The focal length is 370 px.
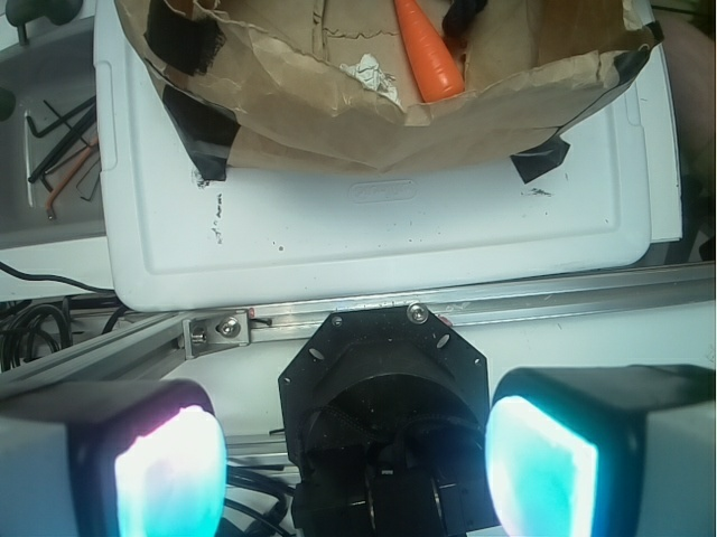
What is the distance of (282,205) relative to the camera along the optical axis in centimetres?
27.0

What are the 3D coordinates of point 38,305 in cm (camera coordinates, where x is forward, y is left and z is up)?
(28.1, 24.3, -2.6)

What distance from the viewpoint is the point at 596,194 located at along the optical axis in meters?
0.259

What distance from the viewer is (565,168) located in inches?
10.29

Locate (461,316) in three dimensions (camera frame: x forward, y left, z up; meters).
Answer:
(0.260, -0.085, -0.030)

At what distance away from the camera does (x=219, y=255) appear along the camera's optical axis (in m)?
0.270

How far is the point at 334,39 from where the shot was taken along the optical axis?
10.29 inches

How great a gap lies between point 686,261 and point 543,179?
0.127 m

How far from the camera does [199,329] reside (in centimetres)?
26.5

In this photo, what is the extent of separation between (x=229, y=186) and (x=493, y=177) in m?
0.193

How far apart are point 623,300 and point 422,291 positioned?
0.483 feet

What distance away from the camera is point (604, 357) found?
0.842 feet

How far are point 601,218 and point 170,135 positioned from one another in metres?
0.325

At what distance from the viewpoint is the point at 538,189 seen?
262 millimetres

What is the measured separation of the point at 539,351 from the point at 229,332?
22.3 centimetres

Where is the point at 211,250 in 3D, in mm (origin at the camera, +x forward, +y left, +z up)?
(270, 95, 17)

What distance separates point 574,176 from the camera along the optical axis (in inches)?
10.26

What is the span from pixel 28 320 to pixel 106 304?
73 mm
